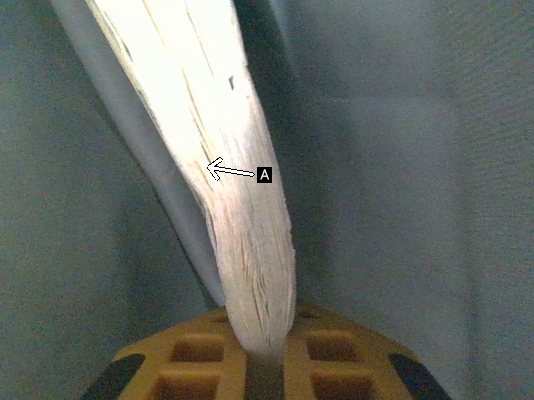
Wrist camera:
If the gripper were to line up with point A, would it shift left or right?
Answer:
left
